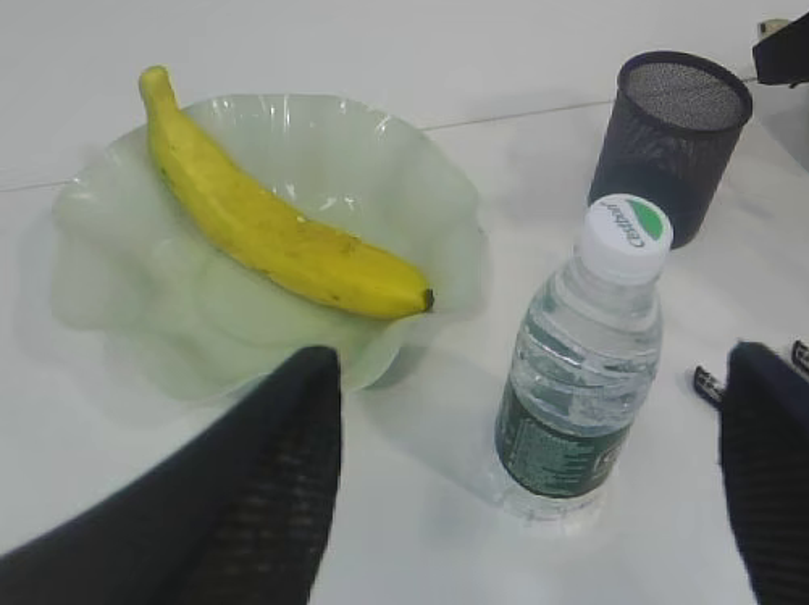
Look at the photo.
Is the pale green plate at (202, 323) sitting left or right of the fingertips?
left
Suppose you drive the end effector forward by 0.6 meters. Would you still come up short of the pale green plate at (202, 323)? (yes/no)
No.
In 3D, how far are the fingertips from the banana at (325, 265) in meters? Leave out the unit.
0.32
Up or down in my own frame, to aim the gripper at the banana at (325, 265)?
down
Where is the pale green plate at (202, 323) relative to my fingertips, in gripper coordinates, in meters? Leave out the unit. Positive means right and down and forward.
-0.17, 0.15, 0.27
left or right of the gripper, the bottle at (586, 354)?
right
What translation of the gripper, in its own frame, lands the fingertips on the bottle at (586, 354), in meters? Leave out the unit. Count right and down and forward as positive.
0.02, 0.09, 0.16
